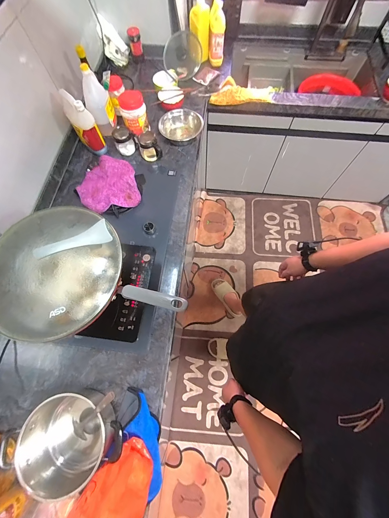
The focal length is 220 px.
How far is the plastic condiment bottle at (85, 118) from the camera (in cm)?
91.3
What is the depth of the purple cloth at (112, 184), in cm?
87.9
